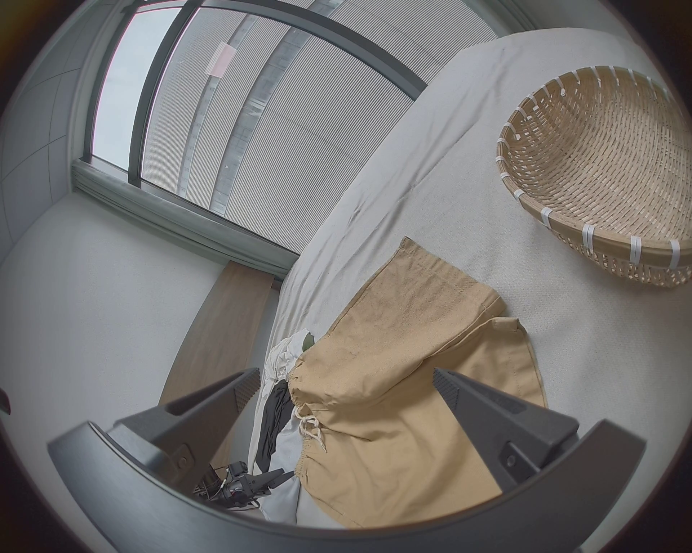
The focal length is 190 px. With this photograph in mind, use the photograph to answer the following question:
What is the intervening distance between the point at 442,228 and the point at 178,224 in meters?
1.579

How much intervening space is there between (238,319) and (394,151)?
1236 mm

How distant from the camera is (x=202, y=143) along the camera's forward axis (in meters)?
0.880

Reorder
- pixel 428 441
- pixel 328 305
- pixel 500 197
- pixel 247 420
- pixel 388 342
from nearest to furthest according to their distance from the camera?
pixel 428 441, pixel 500 197, pixel 388 342, pixel 328 305, pixel 247 420

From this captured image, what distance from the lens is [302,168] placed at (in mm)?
1060

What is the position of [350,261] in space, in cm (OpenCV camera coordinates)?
(1.4, -4.3, 52.6)

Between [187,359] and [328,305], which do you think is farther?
[187,359]

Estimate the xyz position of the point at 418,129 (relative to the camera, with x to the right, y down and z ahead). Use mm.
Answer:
(247, -500, 510)

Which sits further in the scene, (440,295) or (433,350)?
(440,295)

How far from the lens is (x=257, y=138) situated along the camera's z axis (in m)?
0.917

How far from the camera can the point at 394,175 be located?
1.713 ft

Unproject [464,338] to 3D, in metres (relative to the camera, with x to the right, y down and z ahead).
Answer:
(0.119, 0.062, 0.163)

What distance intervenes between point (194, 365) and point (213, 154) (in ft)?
4.252

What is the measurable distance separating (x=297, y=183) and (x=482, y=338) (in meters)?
1.256

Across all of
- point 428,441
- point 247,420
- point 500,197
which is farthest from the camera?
point 247,420

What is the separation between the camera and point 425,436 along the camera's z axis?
0.528 ft

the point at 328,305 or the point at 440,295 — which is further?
the point at 328,305

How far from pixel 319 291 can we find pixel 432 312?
469mm

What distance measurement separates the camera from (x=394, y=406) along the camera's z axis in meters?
0.207

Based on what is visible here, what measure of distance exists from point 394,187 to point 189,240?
147.9cm

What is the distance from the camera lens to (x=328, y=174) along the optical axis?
3.573 feet

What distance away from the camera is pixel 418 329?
9.51 inches

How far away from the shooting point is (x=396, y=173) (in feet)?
1.689
